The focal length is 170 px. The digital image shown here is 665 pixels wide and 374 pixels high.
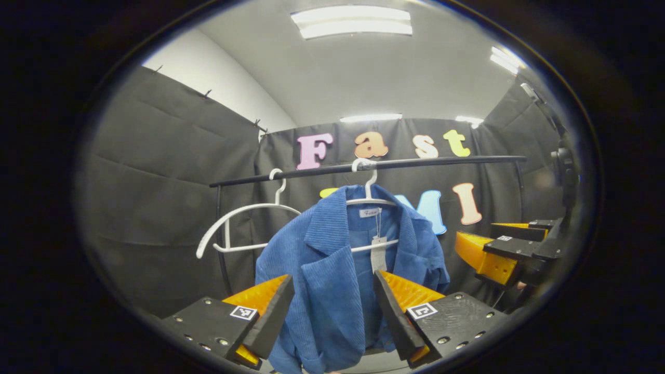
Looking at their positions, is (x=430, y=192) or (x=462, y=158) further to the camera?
(x=430, y=192)

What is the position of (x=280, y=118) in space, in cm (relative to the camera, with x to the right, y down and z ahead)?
(-80.0, -127.9, 231.9)

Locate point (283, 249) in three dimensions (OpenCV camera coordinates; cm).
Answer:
(-6.9, 10.0, 22.1)

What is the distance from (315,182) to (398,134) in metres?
0.737

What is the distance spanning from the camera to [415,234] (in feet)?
1.055

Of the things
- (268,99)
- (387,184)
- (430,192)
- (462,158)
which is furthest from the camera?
(268,99)

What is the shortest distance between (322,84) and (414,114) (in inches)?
66.11

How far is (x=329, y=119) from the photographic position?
2929 mm

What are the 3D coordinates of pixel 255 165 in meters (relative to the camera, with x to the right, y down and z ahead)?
(-0.604, -0.215, 1.230)

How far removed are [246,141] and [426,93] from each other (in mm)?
2552

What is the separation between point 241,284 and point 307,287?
976 mm

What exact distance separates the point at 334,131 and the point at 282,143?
44.0 cm

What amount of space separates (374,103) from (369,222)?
2.731m

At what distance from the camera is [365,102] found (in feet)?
7.754

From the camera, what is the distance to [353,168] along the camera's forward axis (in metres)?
0.335

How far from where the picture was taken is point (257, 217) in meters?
1.073

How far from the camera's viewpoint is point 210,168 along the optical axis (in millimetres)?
841

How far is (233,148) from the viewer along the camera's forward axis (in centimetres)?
104.7

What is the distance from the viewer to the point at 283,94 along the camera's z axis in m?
2.196

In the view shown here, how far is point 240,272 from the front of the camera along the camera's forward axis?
84.0cm

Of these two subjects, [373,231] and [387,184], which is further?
[387,184]

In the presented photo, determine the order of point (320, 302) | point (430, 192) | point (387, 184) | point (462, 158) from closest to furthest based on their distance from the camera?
point (320, 302), point (462, 158), point (430, 192), point (387, 184)
